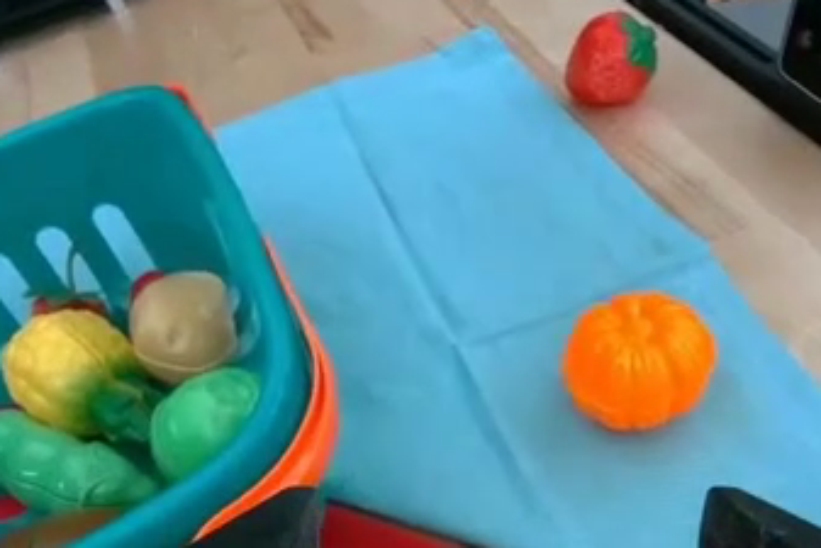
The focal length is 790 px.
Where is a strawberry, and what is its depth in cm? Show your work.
Position in the image: (610, 59)
Opposite edges: (611, 10), (611, 105)
Span in pixels = 105 - 10 = 95 px
Physical span: about 4.5 cm
Depth = focal length * physical span / span in pixels = 790 * 4.5 / 95 = 37.4 cm
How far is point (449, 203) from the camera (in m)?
0.390
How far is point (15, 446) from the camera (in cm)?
29.7
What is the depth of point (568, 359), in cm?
28.4
